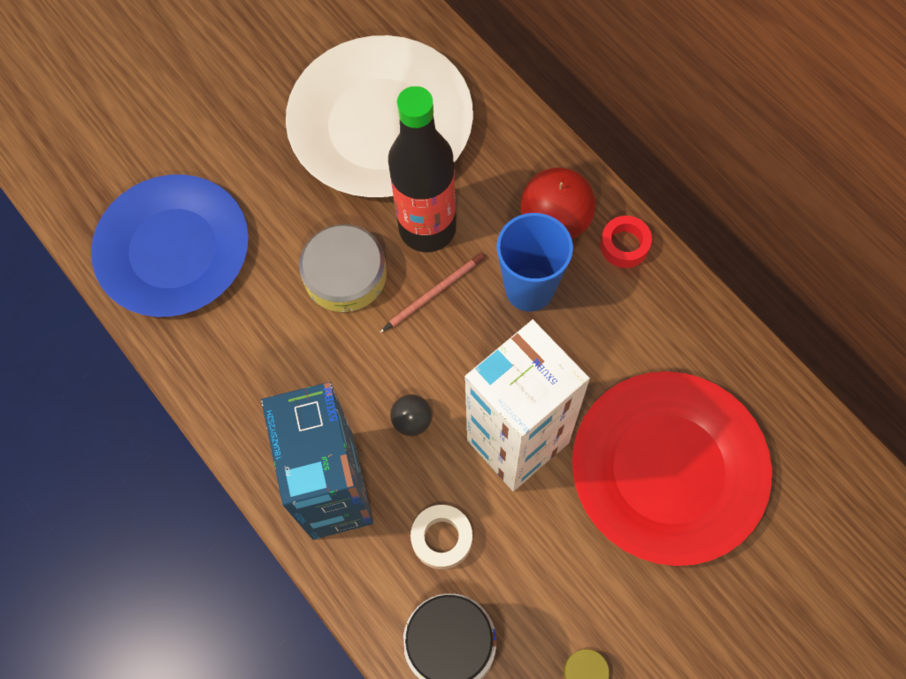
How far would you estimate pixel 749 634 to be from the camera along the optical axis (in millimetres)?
940

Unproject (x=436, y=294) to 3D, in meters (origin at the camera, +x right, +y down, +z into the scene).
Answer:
(-0.016, -0.045, 1.057)

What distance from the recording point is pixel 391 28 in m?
1.17

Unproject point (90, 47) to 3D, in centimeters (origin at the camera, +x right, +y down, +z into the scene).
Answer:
(-40.5, -32.7, 117.4)

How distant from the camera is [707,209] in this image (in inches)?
51.73

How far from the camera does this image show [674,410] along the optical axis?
39.65 inches

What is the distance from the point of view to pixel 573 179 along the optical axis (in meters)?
1.03

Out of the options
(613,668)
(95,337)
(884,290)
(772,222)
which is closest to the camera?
(613,668)

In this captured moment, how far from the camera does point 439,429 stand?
1.01m

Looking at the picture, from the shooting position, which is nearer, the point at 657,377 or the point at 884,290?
the point at 657,377

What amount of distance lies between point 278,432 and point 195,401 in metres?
0.21

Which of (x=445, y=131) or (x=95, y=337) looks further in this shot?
(x=95, y=337)

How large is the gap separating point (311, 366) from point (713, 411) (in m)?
0.39

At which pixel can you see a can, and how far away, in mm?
(343, 268), 1035 mm

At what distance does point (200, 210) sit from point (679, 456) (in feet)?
1.79

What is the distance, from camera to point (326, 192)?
1104mm

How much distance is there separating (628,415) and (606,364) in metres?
0.06

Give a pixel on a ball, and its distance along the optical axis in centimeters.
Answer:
[410, 415], 97.7 centimeters

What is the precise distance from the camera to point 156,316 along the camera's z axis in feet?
3.42
